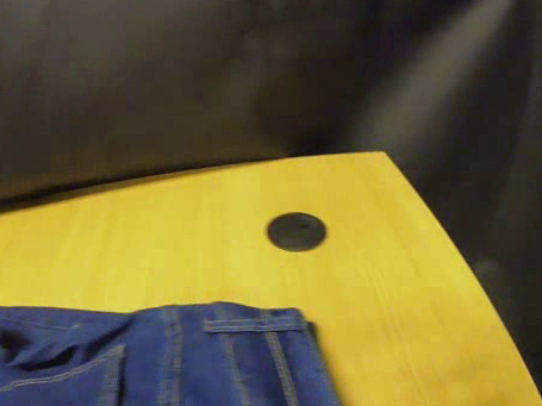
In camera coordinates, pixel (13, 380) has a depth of 188 millimeters.
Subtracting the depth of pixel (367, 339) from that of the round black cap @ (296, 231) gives 104 millimeters.
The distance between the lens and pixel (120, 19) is 328 millimeters.
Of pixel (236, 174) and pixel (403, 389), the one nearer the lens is pixel (403, 389).
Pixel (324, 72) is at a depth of 405 millimeters.
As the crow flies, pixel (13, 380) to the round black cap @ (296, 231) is 269 millimeters.
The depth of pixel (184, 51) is 366 millimeters.
